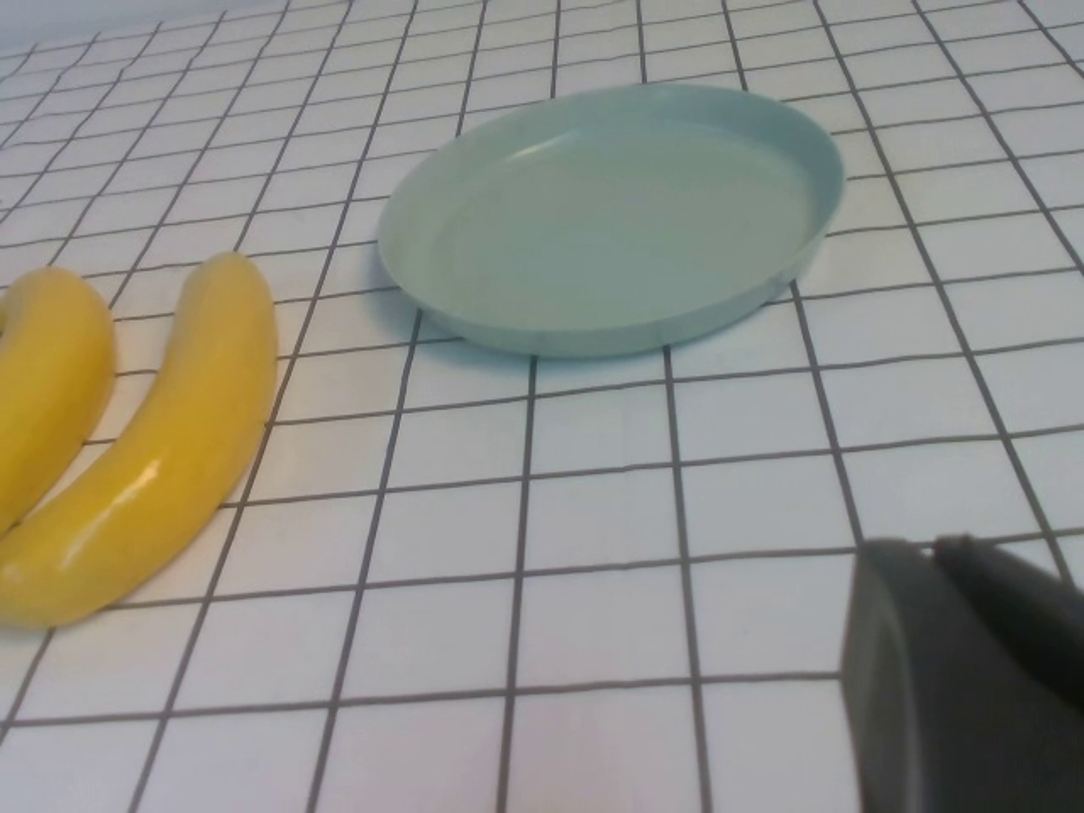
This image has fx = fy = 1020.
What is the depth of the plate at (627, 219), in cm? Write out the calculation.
True size ≈ 20.6 cm
Edge pixels: (386, 267), (843, 176)
Apparent size = √((843 - 386)² + (267 - 176)²) = 466 px
Distance = focal length × true size / apparent size = 1020 × 20.6 / 466 = 45.1 cm
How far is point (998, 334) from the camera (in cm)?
38.0
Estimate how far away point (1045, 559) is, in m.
0.30
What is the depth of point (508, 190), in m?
0.53
